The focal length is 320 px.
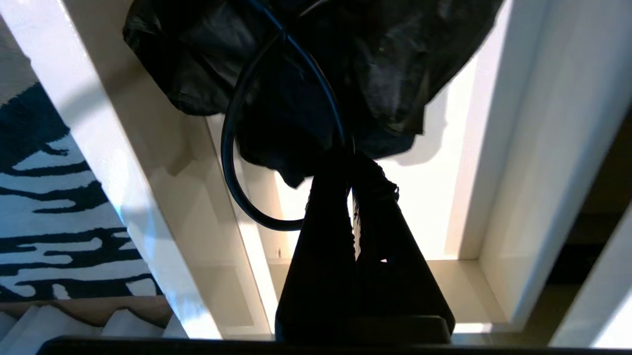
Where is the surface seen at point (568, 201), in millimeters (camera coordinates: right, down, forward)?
(139, 12, 174)

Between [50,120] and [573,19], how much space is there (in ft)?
2.338

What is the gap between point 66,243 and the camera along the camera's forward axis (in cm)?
71.4

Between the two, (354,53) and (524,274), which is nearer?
(354,53)

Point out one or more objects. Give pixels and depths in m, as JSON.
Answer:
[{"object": "drawer", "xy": [494, 148], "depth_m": 0.234}, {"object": "black fabric", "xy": [306, 74], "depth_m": 0.114}]

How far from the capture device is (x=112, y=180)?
111 millimetres

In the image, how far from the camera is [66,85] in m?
0.093

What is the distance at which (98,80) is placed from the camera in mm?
92

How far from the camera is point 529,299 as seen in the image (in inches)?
8.84

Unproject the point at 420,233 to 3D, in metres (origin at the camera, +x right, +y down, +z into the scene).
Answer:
(0.094, 0.049, 0.286)

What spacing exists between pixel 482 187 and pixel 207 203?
21.1cm

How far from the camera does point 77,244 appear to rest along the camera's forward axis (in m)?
0.713

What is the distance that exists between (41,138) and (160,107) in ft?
2.060

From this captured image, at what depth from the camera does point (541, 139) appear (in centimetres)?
19.3

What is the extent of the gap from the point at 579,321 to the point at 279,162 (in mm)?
168

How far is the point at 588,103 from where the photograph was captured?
0.499ft

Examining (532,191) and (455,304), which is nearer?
(532,191)

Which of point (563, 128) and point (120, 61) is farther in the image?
point (563, 128)
